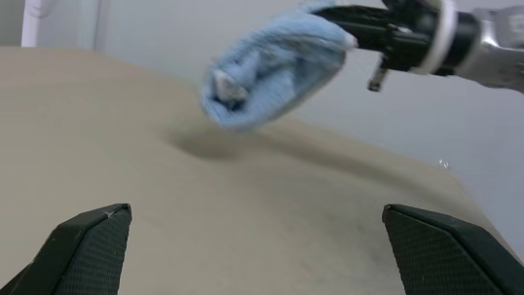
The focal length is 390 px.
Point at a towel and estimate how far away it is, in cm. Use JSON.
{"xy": [270, 68], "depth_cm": 33.5}
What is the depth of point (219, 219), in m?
0.273
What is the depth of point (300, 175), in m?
0.388
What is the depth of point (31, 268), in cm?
6.6
